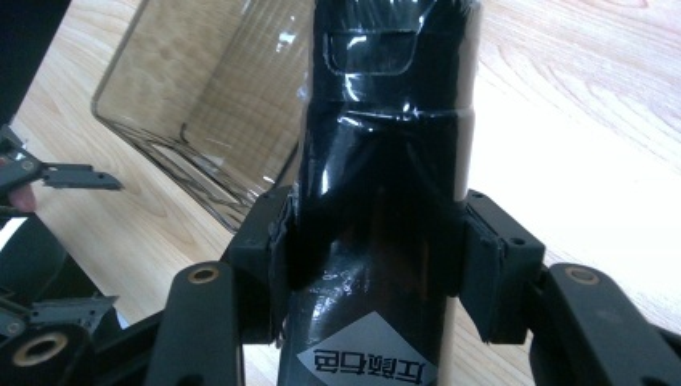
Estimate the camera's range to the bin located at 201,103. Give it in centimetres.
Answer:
29.4 cm
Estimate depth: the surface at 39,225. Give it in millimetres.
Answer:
365 mm
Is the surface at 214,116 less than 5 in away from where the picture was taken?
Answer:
No
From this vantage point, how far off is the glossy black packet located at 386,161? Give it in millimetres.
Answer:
73 mm
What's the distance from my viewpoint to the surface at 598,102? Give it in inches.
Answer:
7.6 in
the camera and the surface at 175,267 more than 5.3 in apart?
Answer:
Yes
